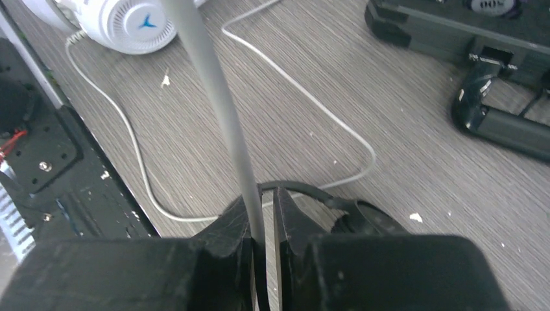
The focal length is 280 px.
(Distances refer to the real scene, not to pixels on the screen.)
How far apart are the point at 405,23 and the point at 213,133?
0.20m

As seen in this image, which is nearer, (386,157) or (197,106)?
(386,157)

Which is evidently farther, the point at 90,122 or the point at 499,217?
the point at 90,122

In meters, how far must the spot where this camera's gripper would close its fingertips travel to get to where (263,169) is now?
0.12

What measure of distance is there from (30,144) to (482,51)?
1.439 ft

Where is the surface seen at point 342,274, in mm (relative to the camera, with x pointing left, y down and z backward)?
(-8, 13, -32)

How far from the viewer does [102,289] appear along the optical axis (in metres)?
0.03

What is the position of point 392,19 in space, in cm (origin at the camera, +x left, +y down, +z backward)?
(-10.2, -11.7, -23.3)

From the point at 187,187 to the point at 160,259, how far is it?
0.25 meters

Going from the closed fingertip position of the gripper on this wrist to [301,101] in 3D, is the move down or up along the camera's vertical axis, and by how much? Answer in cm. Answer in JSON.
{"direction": "up", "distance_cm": 7.4}

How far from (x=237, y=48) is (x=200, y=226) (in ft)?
0.61

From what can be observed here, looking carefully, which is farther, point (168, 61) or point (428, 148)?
point (168, 61)

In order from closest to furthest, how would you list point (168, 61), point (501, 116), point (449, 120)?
point (501, 116) < point (449, 120) < point (168, 61)

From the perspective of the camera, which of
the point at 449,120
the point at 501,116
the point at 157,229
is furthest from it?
the point at 157,229

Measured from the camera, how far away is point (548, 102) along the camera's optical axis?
219mm

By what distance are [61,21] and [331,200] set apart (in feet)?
0.97

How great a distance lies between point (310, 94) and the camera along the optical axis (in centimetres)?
27.3

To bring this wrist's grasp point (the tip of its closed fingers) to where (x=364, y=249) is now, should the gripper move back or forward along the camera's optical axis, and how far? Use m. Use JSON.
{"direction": "back", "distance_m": 0.116}

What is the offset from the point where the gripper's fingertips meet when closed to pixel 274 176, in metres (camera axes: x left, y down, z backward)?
(-0.006, -0.002, -0.114)

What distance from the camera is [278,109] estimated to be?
10.85 inches

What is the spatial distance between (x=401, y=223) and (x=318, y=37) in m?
0.19

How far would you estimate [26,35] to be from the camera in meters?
0.35

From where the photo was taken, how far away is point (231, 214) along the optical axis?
0.331 feet

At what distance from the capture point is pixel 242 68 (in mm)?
290

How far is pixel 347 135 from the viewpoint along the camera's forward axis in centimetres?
26.0

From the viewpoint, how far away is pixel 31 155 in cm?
30.0

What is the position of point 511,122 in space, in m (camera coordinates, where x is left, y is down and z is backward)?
(-0.189, -0.029, -0.219)
